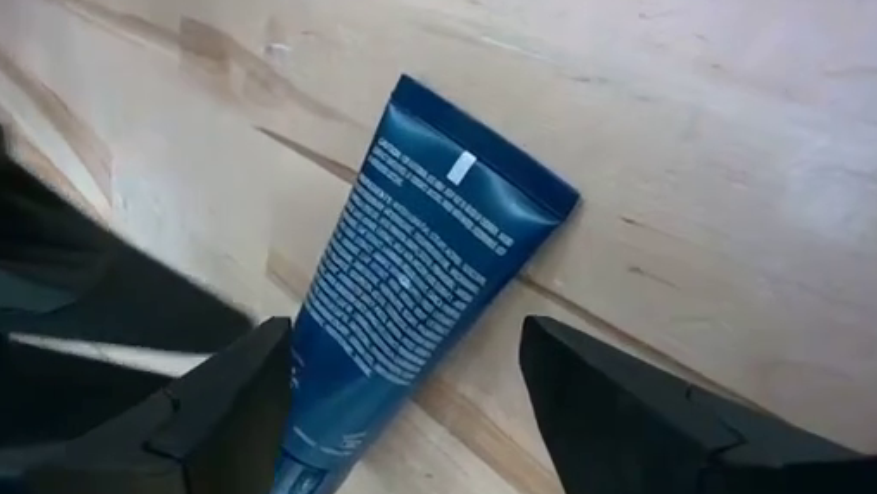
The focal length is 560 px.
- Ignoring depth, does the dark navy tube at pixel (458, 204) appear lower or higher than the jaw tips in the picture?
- Higher
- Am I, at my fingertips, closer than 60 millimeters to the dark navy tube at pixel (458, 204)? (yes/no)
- Yes
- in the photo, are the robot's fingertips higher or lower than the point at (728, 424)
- Higher
